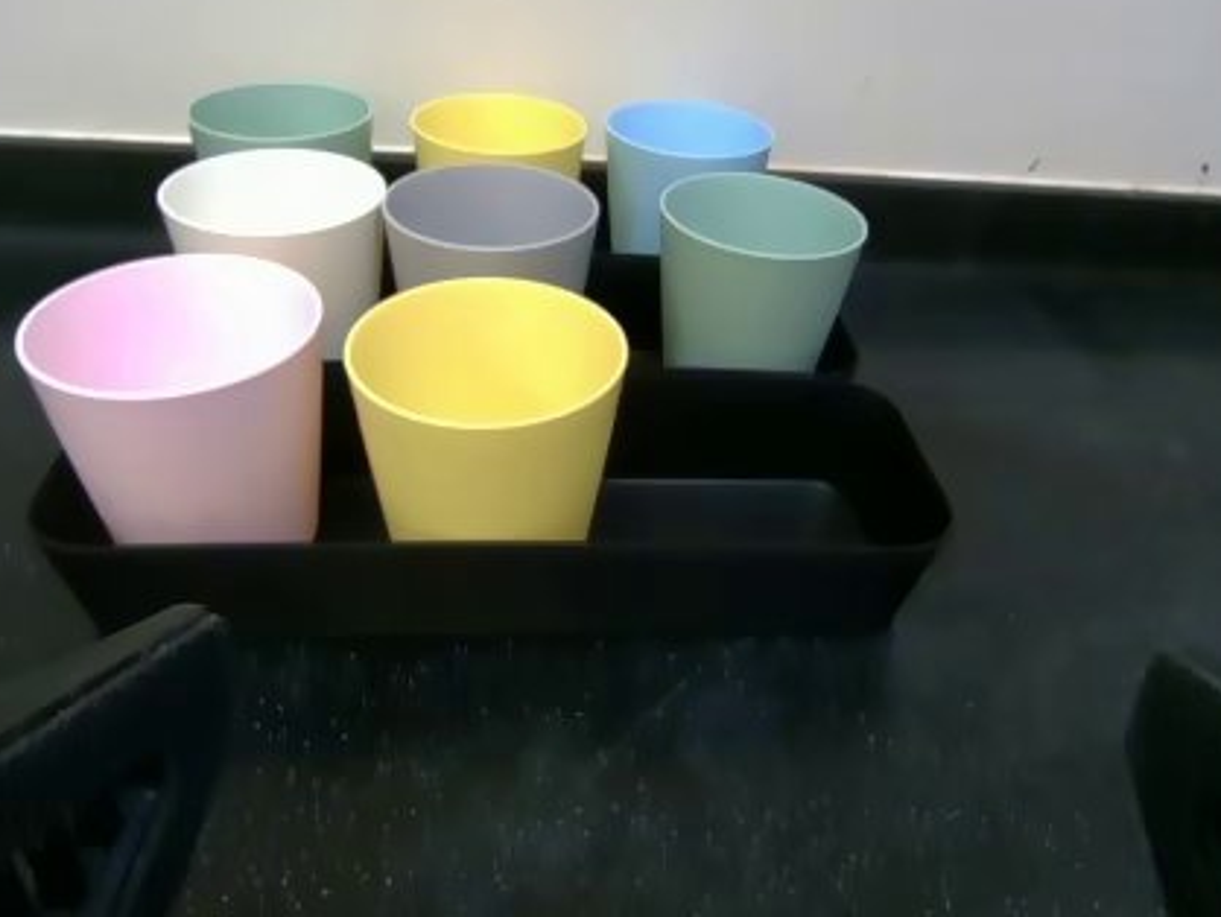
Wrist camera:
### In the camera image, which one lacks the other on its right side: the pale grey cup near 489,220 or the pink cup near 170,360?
the pale grey cup

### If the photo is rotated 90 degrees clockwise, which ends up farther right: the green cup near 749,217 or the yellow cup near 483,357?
the green cup

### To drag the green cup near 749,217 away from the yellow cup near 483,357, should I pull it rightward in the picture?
yes

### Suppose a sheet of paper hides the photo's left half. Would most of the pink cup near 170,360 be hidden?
yes

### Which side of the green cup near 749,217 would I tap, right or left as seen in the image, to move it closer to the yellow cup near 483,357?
right

